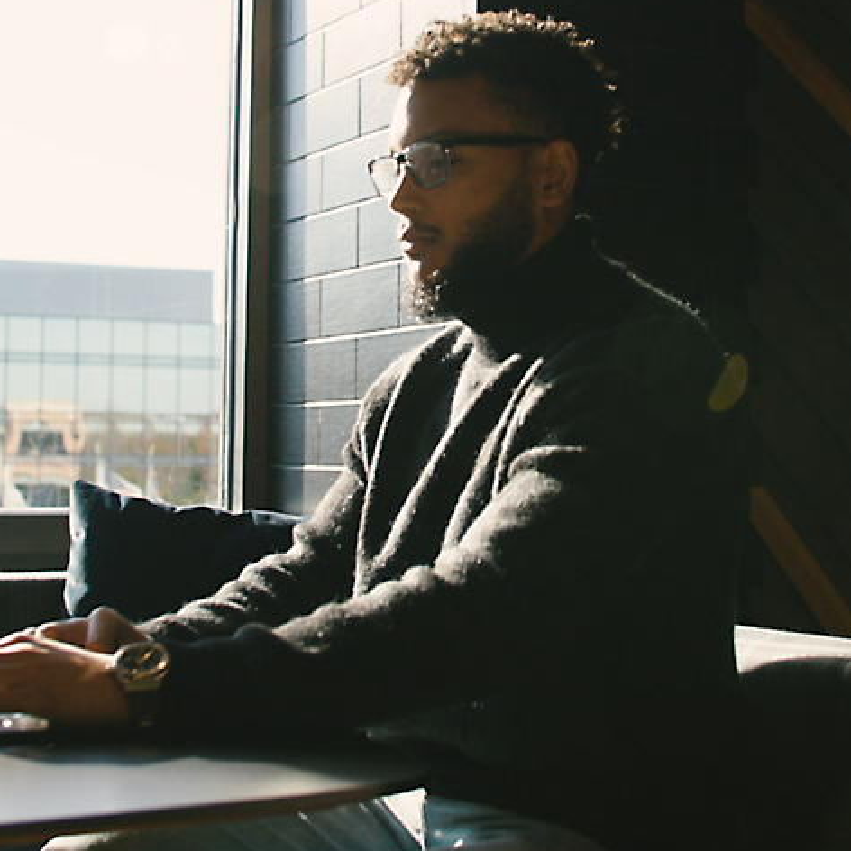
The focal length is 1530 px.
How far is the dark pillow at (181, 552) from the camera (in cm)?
246.9
